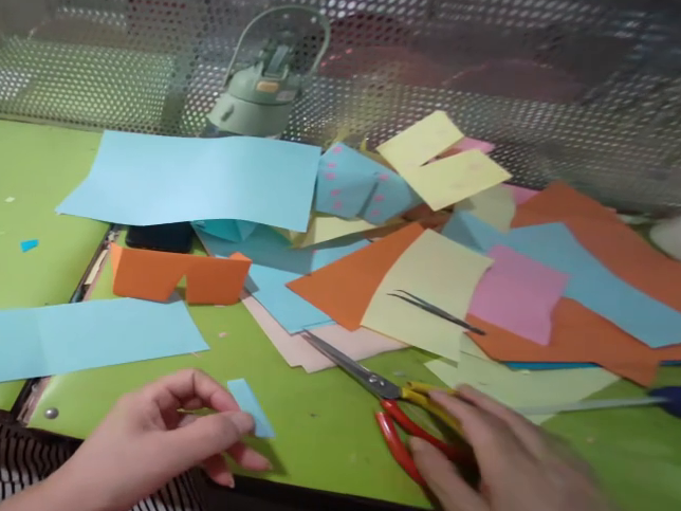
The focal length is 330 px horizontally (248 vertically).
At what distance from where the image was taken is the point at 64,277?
0.262 metres

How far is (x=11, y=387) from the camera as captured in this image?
0.529ft

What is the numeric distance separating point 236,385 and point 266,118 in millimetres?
448

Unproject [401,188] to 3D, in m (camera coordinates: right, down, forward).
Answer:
(0.060, -0.100, 0.529)

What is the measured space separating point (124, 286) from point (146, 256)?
0.044 metres

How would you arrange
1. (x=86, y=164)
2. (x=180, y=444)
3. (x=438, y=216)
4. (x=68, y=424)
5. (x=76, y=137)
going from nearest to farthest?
1. (x=180, y=444)
2. (x=68, y=424)
3. (x=86, y=164)
4. (x=76, y=137)
5. (x=438, y=216)

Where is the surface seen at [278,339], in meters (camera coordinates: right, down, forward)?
(-0.042, 0.100, 0.334)

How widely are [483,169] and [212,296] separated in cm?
32.5

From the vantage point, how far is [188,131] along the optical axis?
56.5 centimetres

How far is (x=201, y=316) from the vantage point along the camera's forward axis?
0.311 m

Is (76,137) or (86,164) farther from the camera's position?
(76,137)

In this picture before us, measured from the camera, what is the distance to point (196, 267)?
31.3 cm

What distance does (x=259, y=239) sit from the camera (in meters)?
0.444

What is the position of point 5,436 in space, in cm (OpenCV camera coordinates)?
(-38.4, 31.7, 27.3)

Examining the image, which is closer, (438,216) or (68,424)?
(68,424)

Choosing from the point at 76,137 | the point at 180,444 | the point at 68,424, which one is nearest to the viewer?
the point at 180,444

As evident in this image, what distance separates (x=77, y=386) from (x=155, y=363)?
7.0 centimetres

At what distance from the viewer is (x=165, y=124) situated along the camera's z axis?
21.30 inches

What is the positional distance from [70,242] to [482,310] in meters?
0.459

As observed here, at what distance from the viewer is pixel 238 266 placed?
33.9cm

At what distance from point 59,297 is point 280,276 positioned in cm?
24.4

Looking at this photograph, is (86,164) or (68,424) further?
(86,164)

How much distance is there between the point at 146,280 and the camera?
11.25 inches
